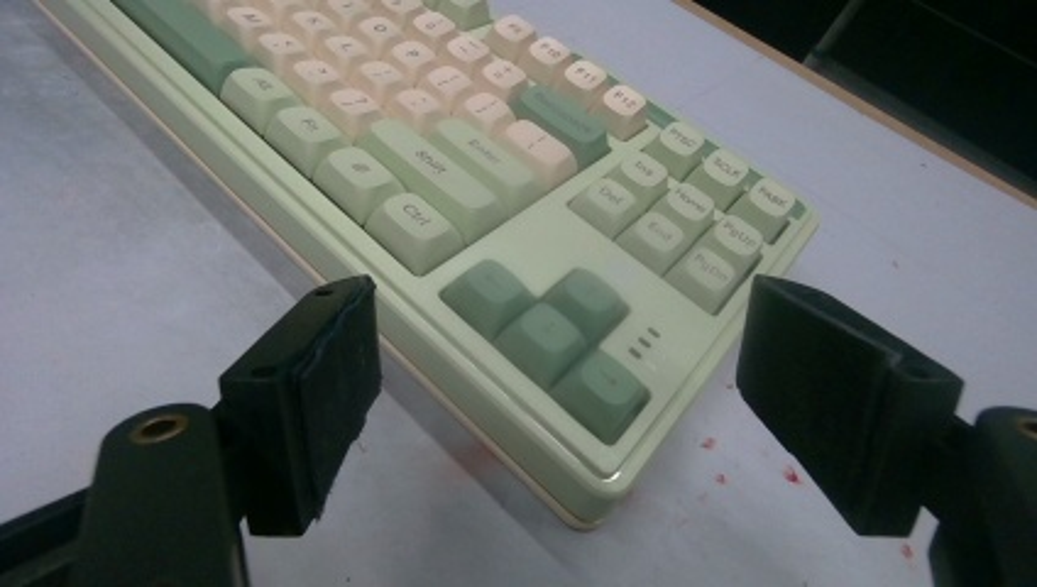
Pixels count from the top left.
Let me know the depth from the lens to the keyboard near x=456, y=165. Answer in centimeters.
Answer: 16.2 cm
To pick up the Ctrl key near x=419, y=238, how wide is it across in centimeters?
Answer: 2.2 cm
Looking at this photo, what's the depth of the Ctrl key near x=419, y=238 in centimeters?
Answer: 14.1 cm
